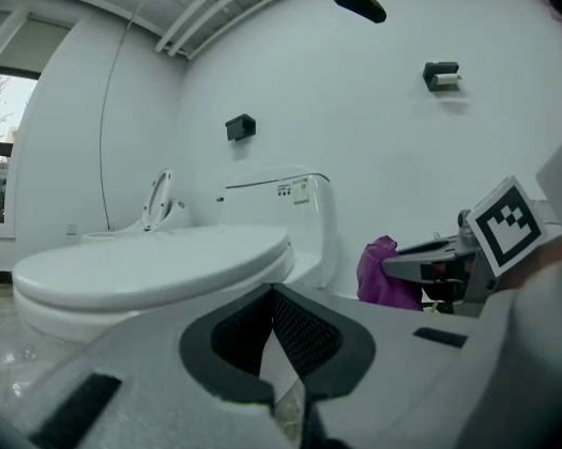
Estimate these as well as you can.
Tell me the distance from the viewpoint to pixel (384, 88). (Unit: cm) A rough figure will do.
From the lens, pixel (384, 88) is about 54 cm away.
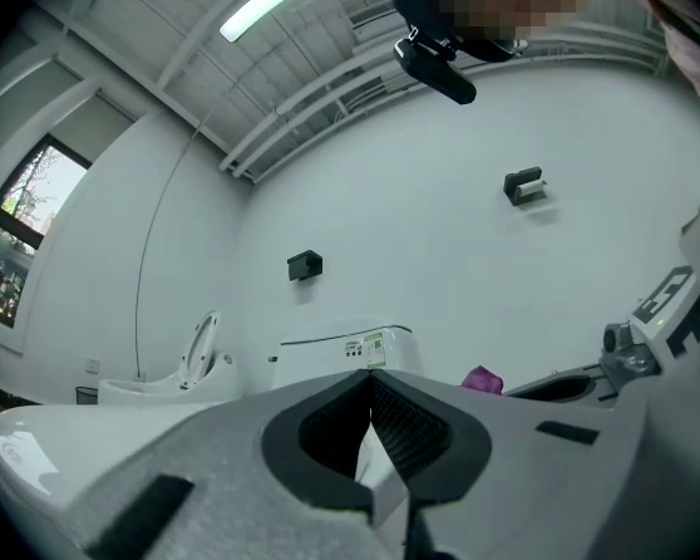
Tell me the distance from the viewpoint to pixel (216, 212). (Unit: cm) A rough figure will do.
From the lens, pixel (216, 212) is about 169 cm away.
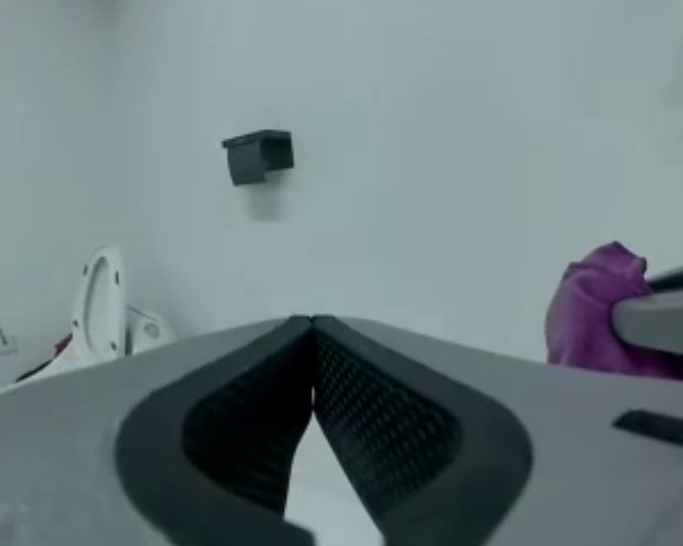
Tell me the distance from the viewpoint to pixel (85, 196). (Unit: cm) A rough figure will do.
From the lens, pixel (85, 196) is about 135 cm away.
